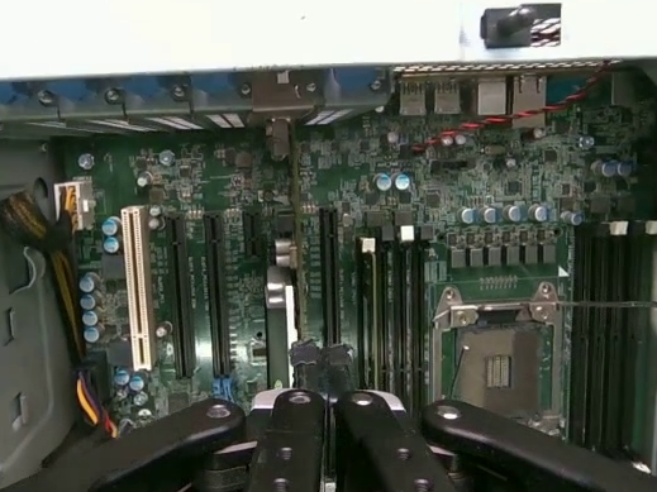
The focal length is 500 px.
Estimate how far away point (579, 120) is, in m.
0.273
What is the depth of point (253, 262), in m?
0.272
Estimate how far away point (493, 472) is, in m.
0.093
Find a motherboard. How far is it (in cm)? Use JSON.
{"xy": [389, 248], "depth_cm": 26.6}
